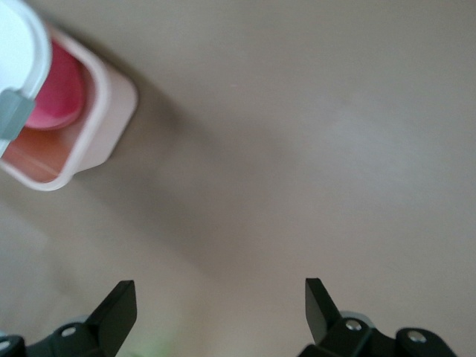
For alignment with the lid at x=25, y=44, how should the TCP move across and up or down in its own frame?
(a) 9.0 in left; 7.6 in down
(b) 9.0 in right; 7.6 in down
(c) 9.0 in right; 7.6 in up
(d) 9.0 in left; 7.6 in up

(d) 9.0 in left; 7.6 in up

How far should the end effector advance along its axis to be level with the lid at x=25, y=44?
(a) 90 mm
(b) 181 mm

(b) 181 mm

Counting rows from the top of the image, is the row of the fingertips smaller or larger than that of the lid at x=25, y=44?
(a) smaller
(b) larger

(b) larger

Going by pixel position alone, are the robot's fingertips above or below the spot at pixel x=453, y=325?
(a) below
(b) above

(b) above

